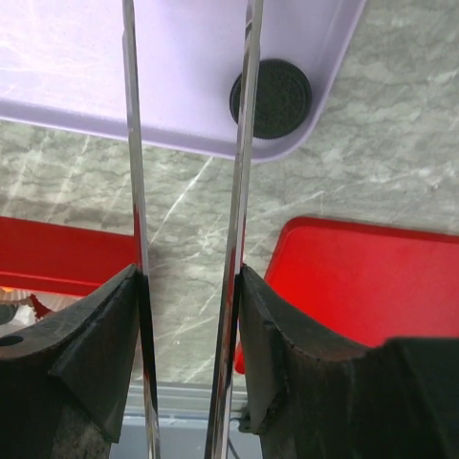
[INFO] the lilac tray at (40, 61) from gripper fingertips (cm): 15.4
